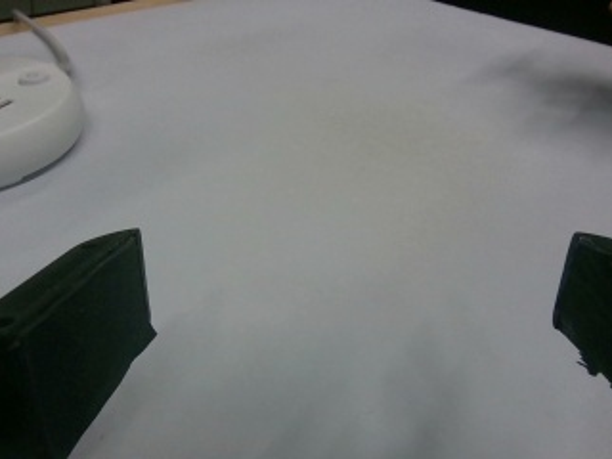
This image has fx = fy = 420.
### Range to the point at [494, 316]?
~7.1 inches

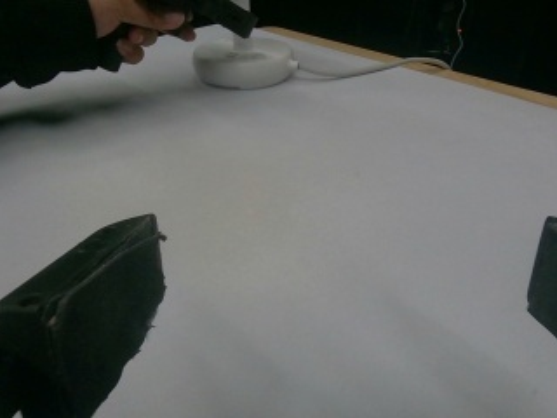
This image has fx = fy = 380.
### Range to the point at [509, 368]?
~6.2 inches

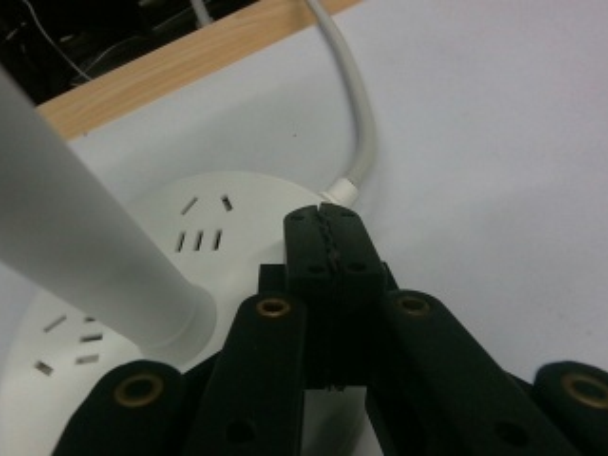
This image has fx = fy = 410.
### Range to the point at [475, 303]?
~5.2 inches

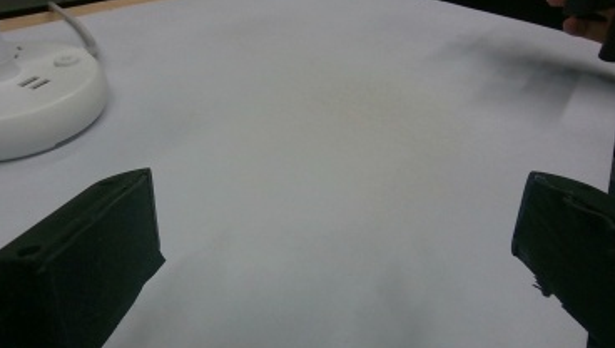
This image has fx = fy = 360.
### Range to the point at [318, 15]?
~18.2 inches

